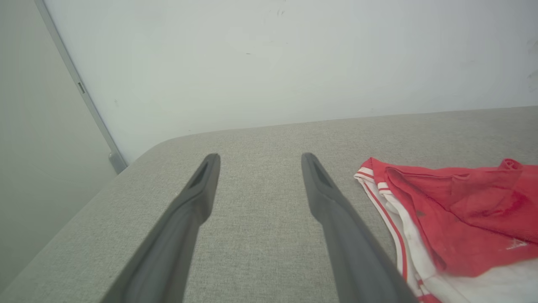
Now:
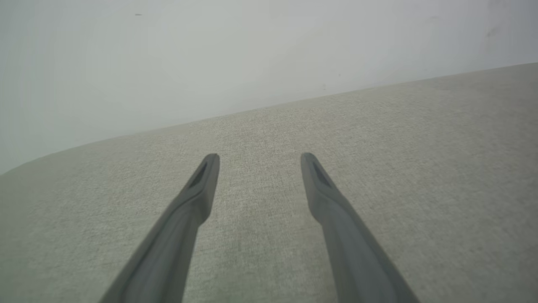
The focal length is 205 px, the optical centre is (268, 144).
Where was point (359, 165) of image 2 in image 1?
[382, 152]
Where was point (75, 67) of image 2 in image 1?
[202, 82]
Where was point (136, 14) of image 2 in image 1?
[247, 52]
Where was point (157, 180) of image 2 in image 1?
[271, 150]
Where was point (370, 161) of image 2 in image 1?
[389, 151]
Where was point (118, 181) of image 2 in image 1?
[249, 149]
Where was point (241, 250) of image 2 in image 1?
hidden
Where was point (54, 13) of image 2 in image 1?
[198, 48]
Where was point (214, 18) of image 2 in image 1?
[297, 57]
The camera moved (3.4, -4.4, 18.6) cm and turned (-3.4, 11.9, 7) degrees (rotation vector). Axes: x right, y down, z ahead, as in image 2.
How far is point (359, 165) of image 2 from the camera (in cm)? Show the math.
In image 1: (382, 152)
Lens distortion: small
Without the rotation = (382, 152) rotated by (3.4, -11.9, -7) degrees = (331, 129)
Disparity in y = 129 - 165 = -36 px
Pixels from centre = 129 - 144 = -15 px
Depth = (focal length * move down - pixels from centre * move ahead) / disparity = (205 * (-4.4) - (-15) * 18.6) / (-36) = (-902 - (-279)) / (-36) = -623 / (-36) = 17.3 cm
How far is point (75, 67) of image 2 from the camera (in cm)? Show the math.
In image 1: (202, 82)
Lens distortion: too large to triangulate
Depth by eye ~ 41.4 cm
